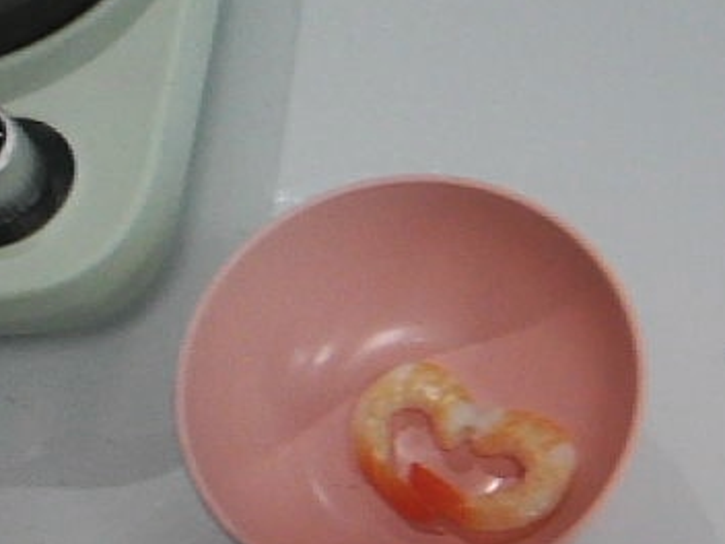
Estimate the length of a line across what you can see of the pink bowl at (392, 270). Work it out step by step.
Actual span ≈ 13.1 cm
Opposite edges: (178, 390), (639, 390)
Apparent span = 639 − 178 = 461 px
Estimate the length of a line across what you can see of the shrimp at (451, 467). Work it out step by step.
Actual span ≈ 4.0 cm
Opposite edges: (426, 521), (480, 409)
Apparent span = √((480 − 426)² + (521 − 409)²) = 124 px
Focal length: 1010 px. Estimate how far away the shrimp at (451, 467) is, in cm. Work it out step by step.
Distance from the camera = focal length × actual span ÷ apparent span = 1010 × 4.0 ÷ 124 = 32.6 cm
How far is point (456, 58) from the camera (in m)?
0.41
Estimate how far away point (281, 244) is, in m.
0.31
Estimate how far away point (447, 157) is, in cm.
39.2
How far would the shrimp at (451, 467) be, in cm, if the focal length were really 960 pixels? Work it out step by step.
Distance from the camera = focal length × actual span ÷ apparent span = 960 × 4.0 ÷ 124 = 31.0 cm
